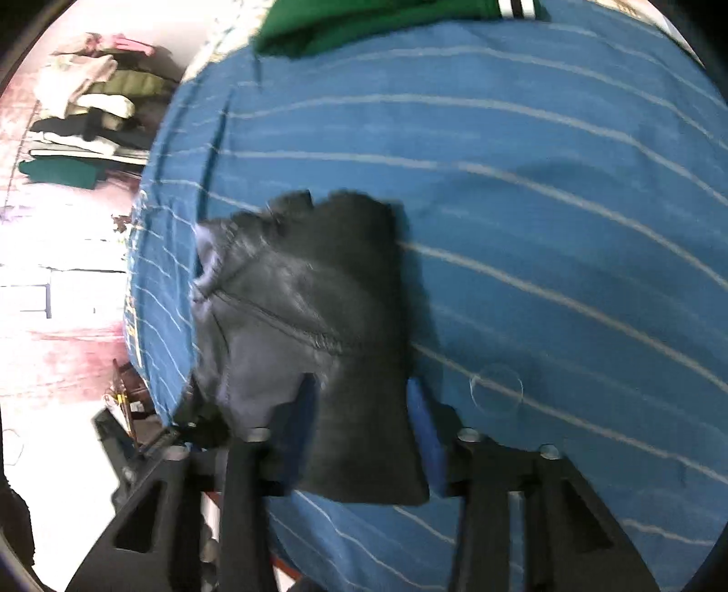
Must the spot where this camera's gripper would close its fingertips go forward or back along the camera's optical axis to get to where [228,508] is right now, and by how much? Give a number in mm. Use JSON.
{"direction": "back", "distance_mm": 81}

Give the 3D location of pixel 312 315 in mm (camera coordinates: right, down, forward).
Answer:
(-26, 5, 149)

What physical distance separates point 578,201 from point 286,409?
172mm

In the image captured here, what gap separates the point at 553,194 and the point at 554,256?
3.5 cm

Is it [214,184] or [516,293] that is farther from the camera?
[214,184]

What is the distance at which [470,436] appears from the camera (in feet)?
0.26

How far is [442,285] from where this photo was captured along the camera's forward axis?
160 millimetres

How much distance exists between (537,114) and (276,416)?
20.8 centimetres

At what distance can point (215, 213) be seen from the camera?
11.74 inches

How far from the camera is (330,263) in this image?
0.15 m

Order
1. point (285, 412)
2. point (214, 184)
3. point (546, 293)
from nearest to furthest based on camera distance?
point (285, 412) < point (546, 293) < point (214, 184)

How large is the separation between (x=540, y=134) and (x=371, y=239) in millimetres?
125

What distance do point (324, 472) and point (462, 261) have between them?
142mm

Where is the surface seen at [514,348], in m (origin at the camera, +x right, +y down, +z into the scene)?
(0.084, 0.023, 0.137)

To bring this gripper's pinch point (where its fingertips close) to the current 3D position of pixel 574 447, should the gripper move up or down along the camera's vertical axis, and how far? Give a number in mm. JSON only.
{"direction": "down", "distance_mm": 46}

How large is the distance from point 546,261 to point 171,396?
0.54 m

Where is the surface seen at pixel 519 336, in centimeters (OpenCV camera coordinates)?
(8.6, 1.7, 13.5)

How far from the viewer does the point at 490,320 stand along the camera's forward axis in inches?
5.69

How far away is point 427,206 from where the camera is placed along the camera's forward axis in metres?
0.16

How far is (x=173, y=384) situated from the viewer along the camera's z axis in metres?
0.38

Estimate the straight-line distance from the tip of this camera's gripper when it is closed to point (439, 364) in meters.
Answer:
0.06

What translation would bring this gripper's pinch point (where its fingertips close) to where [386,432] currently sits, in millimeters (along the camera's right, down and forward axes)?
(12, 29, 6)

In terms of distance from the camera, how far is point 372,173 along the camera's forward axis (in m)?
0.18

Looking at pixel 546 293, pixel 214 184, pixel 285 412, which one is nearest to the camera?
pixel 285 412

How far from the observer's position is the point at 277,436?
0.08m

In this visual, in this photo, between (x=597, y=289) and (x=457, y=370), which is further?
(x=457, y=370)

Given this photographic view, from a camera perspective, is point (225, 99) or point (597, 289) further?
point (225, 99)
